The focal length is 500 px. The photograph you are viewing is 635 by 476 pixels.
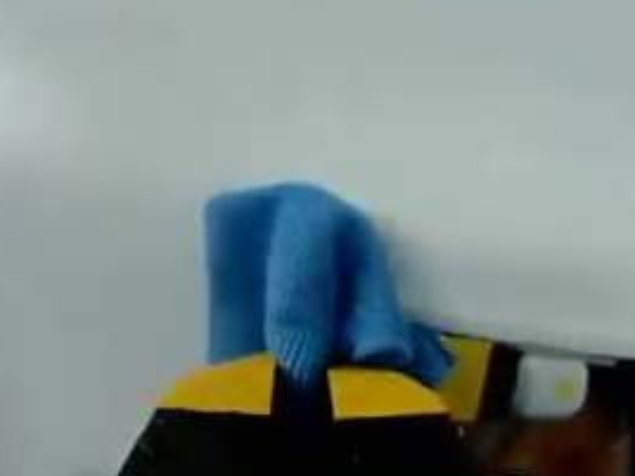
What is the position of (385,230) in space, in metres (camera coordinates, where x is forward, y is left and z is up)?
(0.140, -0.019, 0.002)

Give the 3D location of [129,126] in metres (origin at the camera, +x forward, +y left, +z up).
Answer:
(0.186, 0.075, 0.043)

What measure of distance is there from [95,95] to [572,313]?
0.653 ft

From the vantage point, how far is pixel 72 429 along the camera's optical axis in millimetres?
191

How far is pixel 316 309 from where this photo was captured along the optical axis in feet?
0.360

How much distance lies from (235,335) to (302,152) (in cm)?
6.0

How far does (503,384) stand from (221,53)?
0.465 feet

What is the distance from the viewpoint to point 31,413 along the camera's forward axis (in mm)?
205

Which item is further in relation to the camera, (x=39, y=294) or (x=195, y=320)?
(x=39, y=294)

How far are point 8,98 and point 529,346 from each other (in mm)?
274

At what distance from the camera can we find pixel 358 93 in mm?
145

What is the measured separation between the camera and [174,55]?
179mm

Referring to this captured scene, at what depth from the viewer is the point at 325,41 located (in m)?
0.151

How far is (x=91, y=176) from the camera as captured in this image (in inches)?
7.62

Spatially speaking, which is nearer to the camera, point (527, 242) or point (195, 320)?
point (527, 242)

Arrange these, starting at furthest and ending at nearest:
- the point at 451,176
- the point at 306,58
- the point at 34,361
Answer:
the point at 34,361
the point at 306,58
the point at 451,176

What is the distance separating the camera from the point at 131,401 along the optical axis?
176mm

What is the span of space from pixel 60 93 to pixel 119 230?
3.32 inches

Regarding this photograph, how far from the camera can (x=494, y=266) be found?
0.127 metres

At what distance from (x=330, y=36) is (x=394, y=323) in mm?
93

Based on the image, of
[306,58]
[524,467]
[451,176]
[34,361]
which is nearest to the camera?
[524,467]

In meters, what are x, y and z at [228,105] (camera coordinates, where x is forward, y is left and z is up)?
(0.165, 0.030, 0.045)

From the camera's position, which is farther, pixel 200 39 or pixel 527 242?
pixel 200 39
